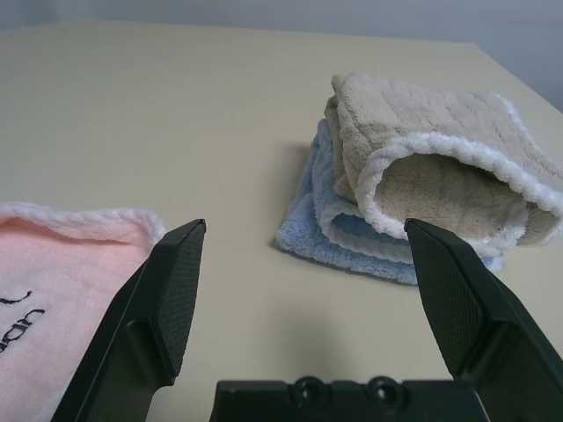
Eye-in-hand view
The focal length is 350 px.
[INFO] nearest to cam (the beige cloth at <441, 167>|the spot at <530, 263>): the beige cloth at <441, 167>
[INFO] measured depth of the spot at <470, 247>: 9.8 cm
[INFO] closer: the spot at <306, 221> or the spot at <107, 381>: the spot at <107, 381>
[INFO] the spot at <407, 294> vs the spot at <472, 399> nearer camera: the spot at <472, 399>
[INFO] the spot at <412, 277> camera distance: 20.8 cm
